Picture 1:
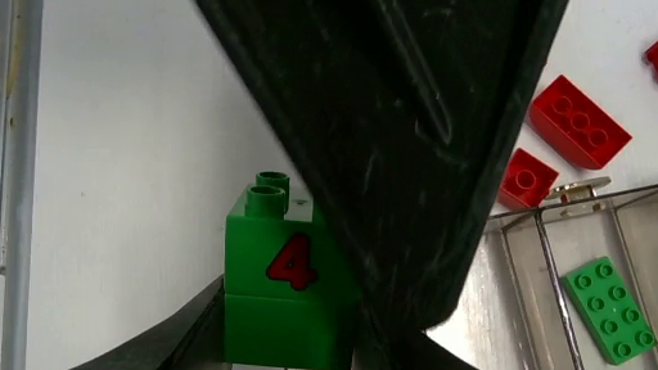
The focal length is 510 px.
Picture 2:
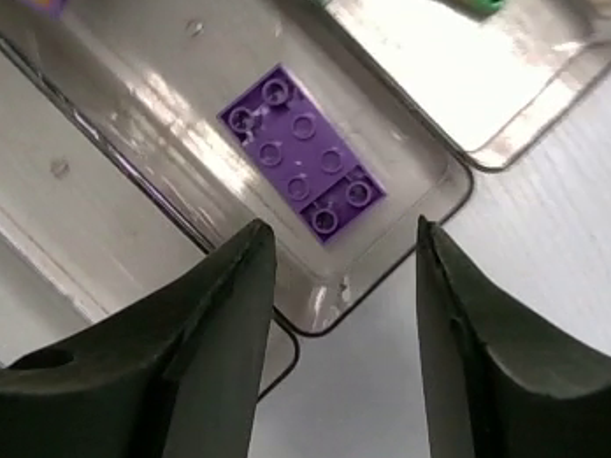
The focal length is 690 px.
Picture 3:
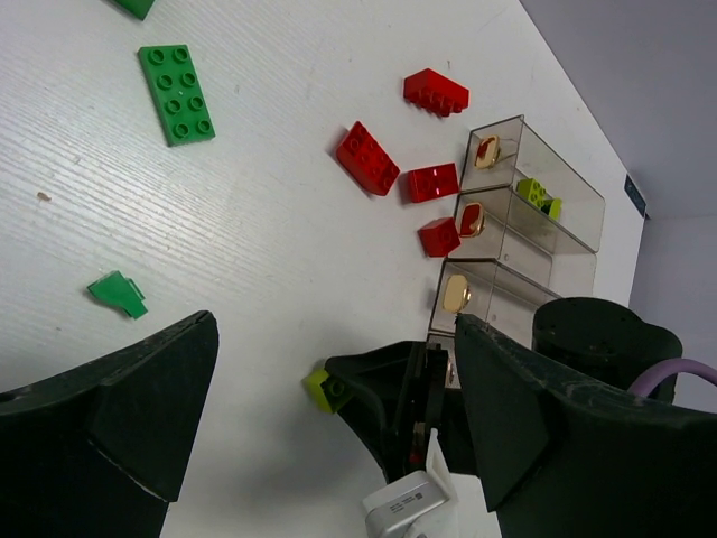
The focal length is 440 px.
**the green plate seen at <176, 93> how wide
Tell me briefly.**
It's about 1.3 inches across.

